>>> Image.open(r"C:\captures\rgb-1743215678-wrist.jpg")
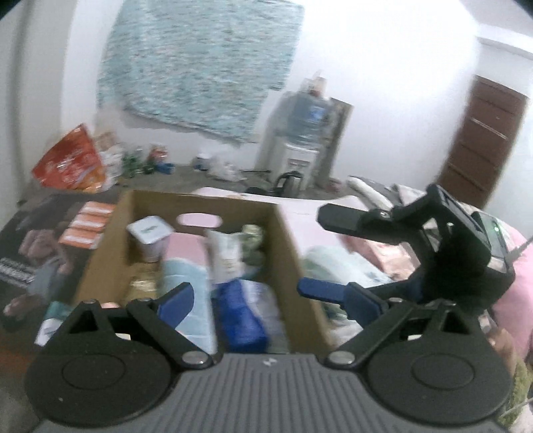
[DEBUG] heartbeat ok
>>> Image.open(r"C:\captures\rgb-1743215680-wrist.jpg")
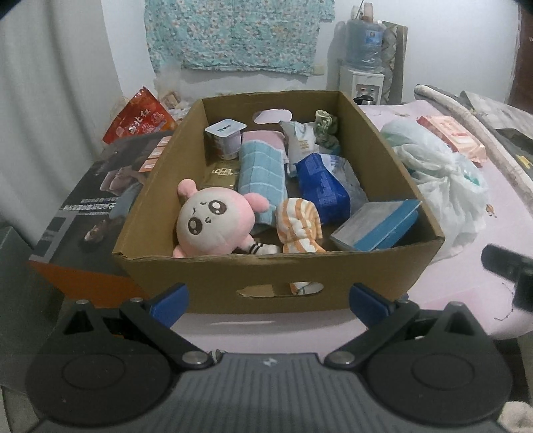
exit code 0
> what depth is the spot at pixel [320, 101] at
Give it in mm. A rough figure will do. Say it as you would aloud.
four hundred twenty-seven millimetres
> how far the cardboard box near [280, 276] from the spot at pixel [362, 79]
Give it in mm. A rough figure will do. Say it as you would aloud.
one thousand seven hundred fifty-six millimetres
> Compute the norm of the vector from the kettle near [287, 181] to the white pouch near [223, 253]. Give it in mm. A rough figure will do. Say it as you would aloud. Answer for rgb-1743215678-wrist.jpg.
one thousand three hundred thirty-six millimetres
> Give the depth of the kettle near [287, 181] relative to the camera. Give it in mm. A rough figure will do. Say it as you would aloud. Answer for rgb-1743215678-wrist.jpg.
one thousand six hundred eighty-six millimetres
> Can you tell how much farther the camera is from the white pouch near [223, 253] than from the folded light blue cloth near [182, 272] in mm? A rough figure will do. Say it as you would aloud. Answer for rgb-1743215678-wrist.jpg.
seventy-nine millimetres
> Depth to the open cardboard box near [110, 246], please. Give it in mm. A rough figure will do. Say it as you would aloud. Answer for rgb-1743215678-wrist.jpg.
two hundred ninety-seven millimetres
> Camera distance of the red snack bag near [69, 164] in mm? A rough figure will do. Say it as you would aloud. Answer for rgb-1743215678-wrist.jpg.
nine hundred ninety millimetres
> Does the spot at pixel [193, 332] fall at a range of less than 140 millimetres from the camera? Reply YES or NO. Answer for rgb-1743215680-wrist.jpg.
NO
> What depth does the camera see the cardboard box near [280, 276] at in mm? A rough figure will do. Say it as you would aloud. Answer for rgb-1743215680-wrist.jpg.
one hundred ninety-seven millimetres
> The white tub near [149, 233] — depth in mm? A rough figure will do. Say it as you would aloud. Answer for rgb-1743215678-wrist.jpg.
three hundred eighty-five millimetres
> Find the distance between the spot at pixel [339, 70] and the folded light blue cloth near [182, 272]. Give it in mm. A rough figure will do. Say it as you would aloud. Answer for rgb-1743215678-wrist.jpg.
one thousand nine hundred sixty-five millimetres
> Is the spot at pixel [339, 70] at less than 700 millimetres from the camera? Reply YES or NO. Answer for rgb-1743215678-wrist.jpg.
NO
